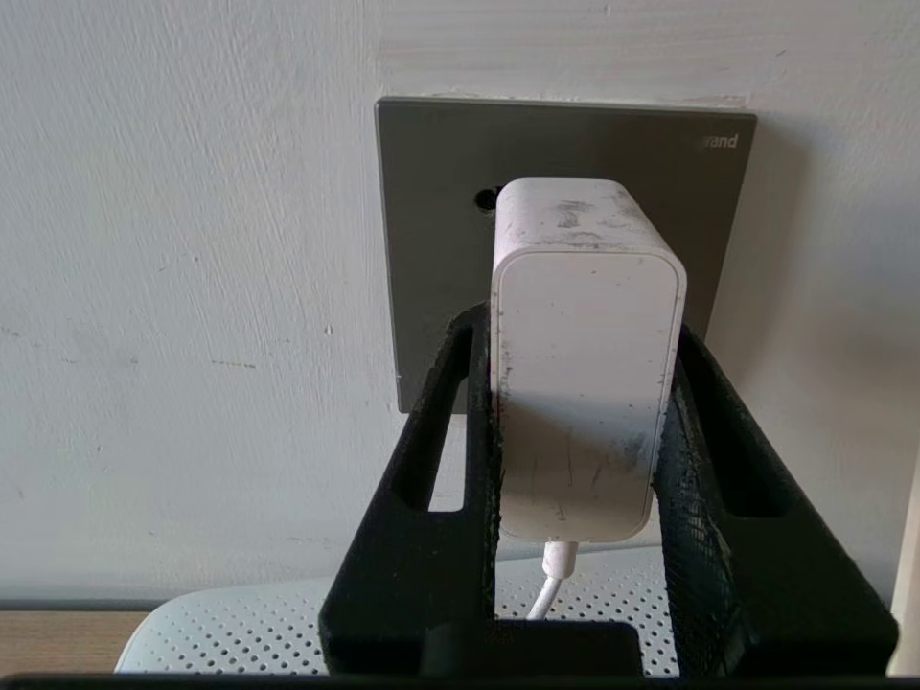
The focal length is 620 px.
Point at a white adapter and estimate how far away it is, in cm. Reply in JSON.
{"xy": [585, 356], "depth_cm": 9.8}
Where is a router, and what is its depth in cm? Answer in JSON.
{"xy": [218, 636], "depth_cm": 19.9}
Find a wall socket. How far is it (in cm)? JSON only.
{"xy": [439, 191], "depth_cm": 15.4}
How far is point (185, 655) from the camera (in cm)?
19.5
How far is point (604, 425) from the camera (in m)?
0.104
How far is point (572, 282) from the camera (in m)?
0.092
